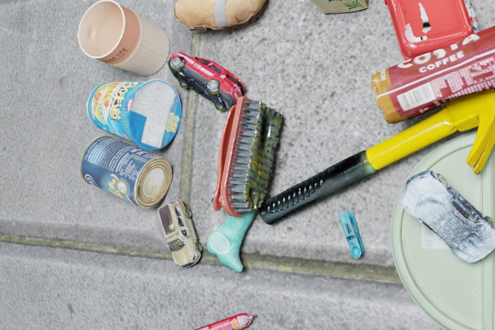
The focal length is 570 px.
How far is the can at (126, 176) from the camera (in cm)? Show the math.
Edges: (83, 152), (169, 189)
Physical span across the line of sight ≈ 13.0 cm
Apparent span = sqrt((169 - 83)^2 + (189 - 152)^2) = 94 px
Depth = focal length * physical span / apparent span = 570 * 13.0 / 94 = 78.8 cm
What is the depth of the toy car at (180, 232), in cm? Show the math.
Edges: (171, 201), (190, 266)
Physical span across the line of sight ≈ 9.1 cm
Apparent span = sqrt((190 - 171)^2 + (266 - 201)^2) = 68 px
Depth = focal length * physical span / apparent span = 570 * 9.1 / 68 = 76.3 cm
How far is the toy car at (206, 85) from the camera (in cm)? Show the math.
Edges: (169, 56), (237, 98)
Physical span across the line of sight ≈ 10.8 cm
Apparent span = sqrt((237 - 169)^2 + (98 - 56)^2) = 80 px
Depth = focal length * physical span / apparent span = 570 * 10.8 / 80 = 77.0 cm
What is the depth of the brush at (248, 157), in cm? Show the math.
Edges: (258, 101), (232, 216)
Physical span across the line of sight ≈ 14.7 cm
Apparent span = sqrt((258 - 232)^2 + (216 - 101)^2) = 118 px
Depth = focal length * physical span / apparent span = 570 * 14.7 / 118 = 71.0 cm
